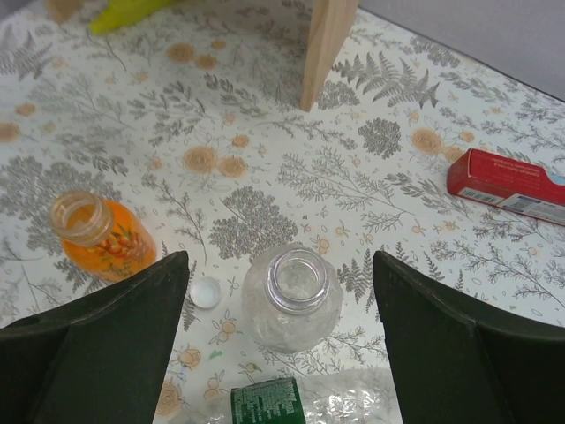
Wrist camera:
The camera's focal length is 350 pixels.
If a marble started at the bottle @ [104, 238] and rolled straight toward the right edge of the photo, would it cross the photo's centre line?
A) yes
B) no
Answer: A
Is it false that the bottle @ [104, 238] sits left of the photo's centre?
A) yes
B) no
Answer: B
